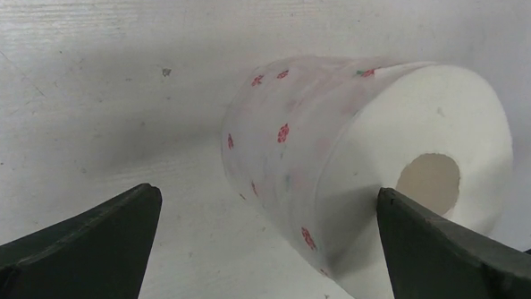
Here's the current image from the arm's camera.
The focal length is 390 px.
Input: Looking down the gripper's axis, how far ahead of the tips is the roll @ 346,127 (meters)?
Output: 0.015m
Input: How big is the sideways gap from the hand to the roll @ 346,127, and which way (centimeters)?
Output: 2.9cm right
